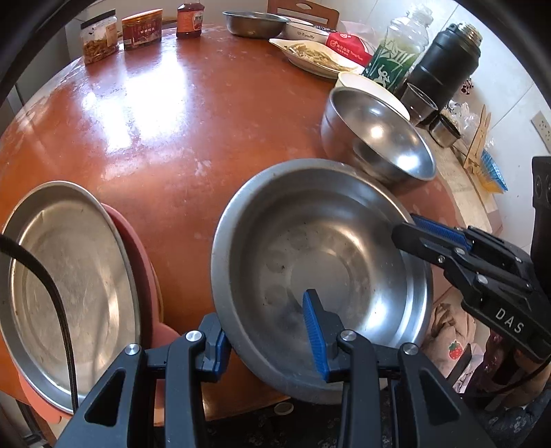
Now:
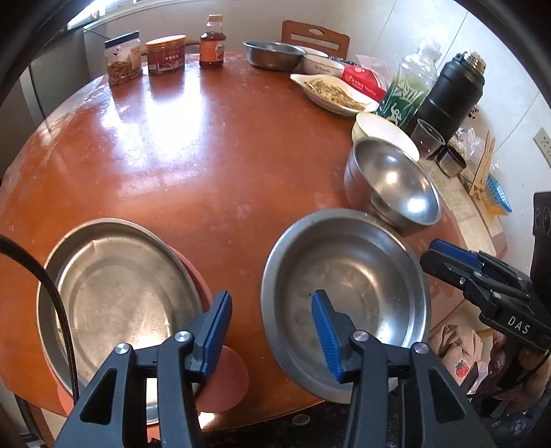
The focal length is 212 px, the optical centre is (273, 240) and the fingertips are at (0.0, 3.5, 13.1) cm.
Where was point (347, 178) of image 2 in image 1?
[325, 129]
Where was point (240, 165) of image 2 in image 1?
[205, 122]
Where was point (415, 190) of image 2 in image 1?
[405, 146]
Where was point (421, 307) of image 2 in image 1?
[421, 276]
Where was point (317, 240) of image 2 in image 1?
[287, 197]
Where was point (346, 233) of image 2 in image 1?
[323, 188]
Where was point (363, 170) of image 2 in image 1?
[344, 117]
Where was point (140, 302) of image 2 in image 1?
[80, 273]
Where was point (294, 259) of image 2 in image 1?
[259, 221]
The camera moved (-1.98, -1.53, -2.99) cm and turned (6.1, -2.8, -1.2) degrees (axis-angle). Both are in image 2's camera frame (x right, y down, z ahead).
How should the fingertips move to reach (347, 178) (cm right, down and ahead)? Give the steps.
Same point in image 1: (325, 129)
Lens distortion: too large to triangulate
Depth by eye: about 19.1 cm
Right of the camera: about 7.1 cm
Down from the camera: about -6.0 cm
From the fingertips = (right, down, depth) - fingertips = (7.1, -6.0, 19.1) - (0.0, 3.5, 13.1) = (7.1, -9.5, 6.0) cm
Between the fingers? no
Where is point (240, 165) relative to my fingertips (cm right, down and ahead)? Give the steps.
Same point in image 1: (205, 122)
Lens distortion: too large to triangulate
Depth by eye: about 22.7 cm
Right of the camera: about -3.7 cm
Down from the camera: about -8.5 cm
From the fingertips = (right, down, depth) - fingertips = (-3.7, -8.5, 22.7) - (0.0, 3.5, 13.1) = (-3.7, -12.0, 9.6) cm
Between the fingers? no
